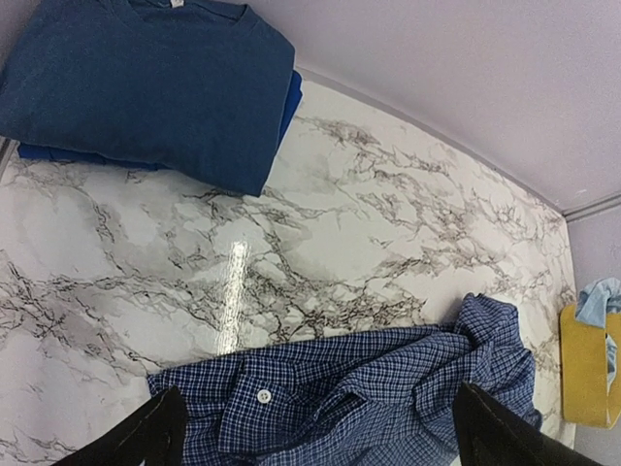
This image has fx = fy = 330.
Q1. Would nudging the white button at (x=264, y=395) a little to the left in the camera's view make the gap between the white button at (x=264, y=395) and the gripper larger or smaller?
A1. larger

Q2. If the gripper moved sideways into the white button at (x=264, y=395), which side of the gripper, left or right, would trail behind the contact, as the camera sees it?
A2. right

